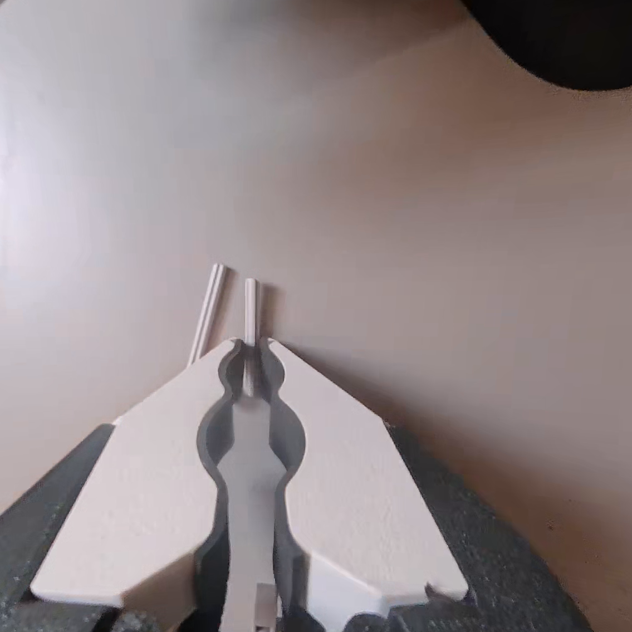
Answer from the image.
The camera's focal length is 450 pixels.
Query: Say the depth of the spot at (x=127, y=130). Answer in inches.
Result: Estimated at 5.9 in.
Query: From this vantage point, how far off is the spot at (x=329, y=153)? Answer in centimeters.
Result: Around 15.6 cm.
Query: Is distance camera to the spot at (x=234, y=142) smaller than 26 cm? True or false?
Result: true
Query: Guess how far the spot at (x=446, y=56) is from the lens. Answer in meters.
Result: 0.159 m or so.
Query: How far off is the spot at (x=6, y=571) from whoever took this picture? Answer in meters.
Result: Estimated at 0.055 m.
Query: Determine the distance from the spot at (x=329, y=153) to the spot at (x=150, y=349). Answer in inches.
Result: Looks like 3.5 in.
